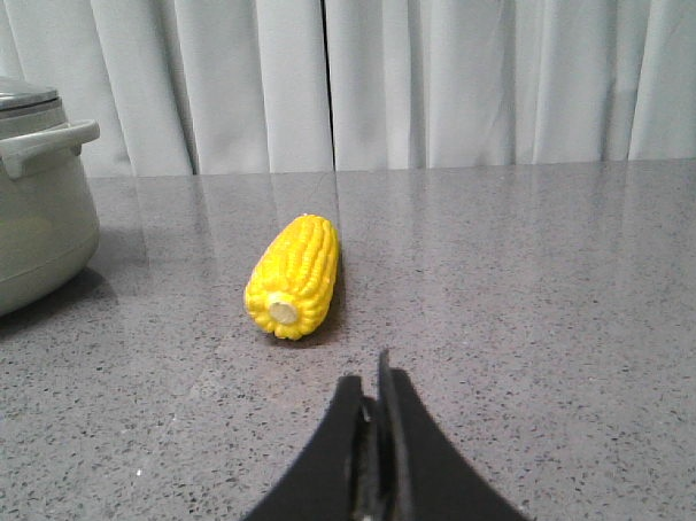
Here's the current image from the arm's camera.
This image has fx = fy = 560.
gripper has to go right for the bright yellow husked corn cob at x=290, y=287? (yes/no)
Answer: no
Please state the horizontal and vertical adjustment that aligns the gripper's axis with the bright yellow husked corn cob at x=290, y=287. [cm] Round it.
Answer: left: 5 centimeters and down: 6 centimeters
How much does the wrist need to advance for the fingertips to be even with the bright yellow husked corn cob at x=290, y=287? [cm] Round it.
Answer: roughly 20 centimeters
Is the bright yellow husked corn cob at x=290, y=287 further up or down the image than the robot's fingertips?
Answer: up
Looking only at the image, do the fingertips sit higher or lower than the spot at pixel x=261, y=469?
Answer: higher
